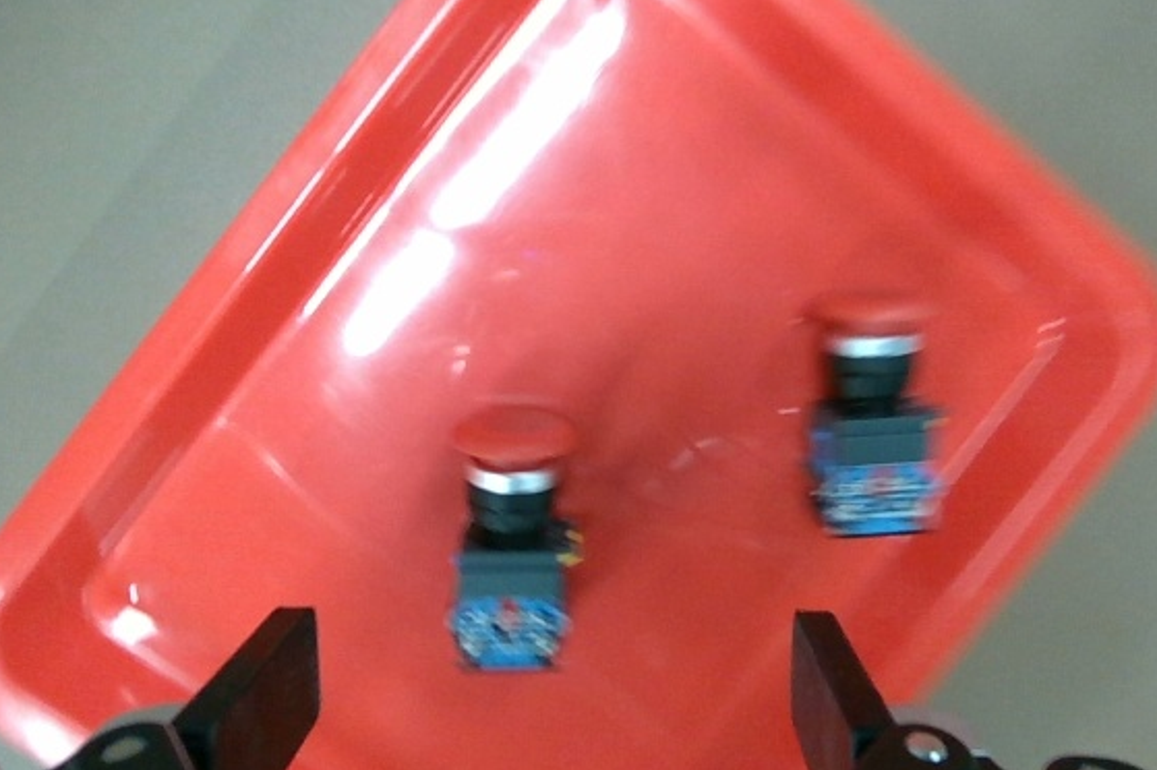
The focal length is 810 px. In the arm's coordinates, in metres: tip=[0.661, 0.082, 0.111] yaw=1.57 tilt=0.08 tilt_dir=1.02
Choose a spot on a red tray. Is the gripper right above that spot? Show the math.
Red tray: at (628, 133)
Where the gripper would land: (557, 490)
Offset right in the image: about 0.026 m
Offset up in the image: about 0.111 m
Image right, in the arm's axes = (cos(yaw), sin(yaw)) = (cos(1.57), sin(1.57)) = (0.001, 1.000)
Image up, in the arm's axes = (-sin(yaw), cos(yaw)) = (-1.000, 0.001)
Move = offset right * image right + offset up * image up = 0.026 * (0.001, 1.000) + 0.111 * (-1.000, 0.001) = (-0.111, 0.026) m
New position = tip + move = (0.661, 0.082) + (-0.111, 0.026) = (0.550, 0.108) m
Distance to move = sqrt((-0.111)^2 + 0.026^2) = 0.114 m
Lined up (within 0.02 m)? 0.114 >= 0.02, so no
